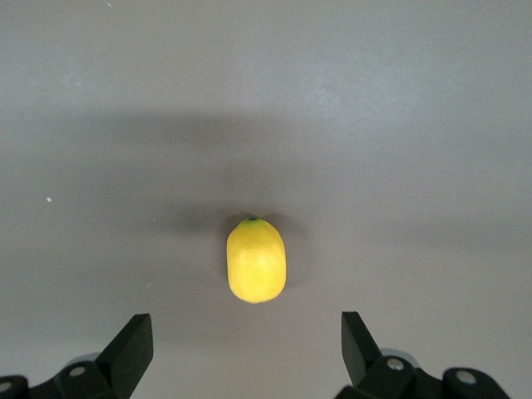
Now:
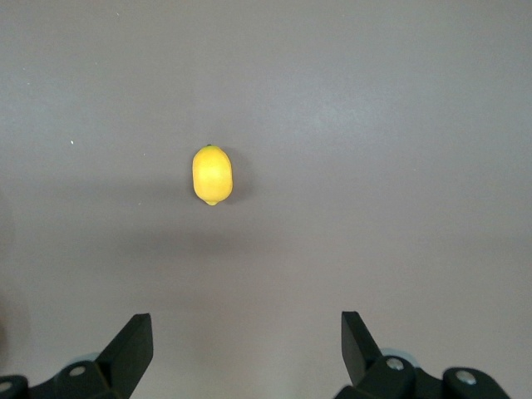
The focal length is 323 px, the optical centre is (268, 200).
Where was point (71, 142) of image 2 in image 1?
[45, 202]
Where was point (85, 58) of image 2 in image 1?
[57, 79]
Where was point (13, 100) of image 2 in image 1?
out of view
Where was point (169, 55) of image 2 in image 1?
[188, 76]
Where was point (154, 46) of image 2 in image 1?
[164, 63]
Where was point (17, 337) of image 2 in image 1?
out of view
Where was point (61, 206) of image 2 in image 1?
[37, 287]
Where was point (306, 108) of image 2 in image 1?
[400, 165]
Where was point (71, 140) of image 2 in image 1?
[45, 200]
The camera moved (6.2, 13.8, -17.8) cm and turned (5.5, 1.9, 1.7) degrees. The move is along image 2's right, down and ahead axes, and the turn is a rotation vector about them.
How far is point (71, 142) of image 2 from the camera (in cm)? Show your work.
Same point in image 1: (45, 202)
Lens distortion: small
With the camera's turn undone = (45, 202) rotated by (-5.5, -1.9, -1.7) degrees = (28, 241)
Parallax in y = 241 - 142 = 99 px
Pixels from centre = 241 - 200 = 41 px
Depth = (focal length * move down - pixels from centre * move ahead) / parallax = (323 * 13.8 - 41 * (-17.8)) / 99 = (4457.4 - (-729.8)) / 99 = 5187.2 / 99 = 52.4 cm
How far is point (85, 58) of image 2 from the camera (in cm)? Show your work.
Same point in image 1: (57, 79)
Lens distortion: small
With the camera's turn undone = (57, 79) rotated by (-5.5, -1.9, -1.7) degrees = (45, 117)
Parallax in y = 117 - 58 = 59 px
Pixels from centre = 117 - 200 = -83 px
Depth = (focal length * move down - pixels from centre * move ahead) / parallax = (323 * 13.8 - (-83) * (-17.8)) / 59 = (4457.4 - 1477.4) / 59 = 2980 / 59 = 50.5 cm
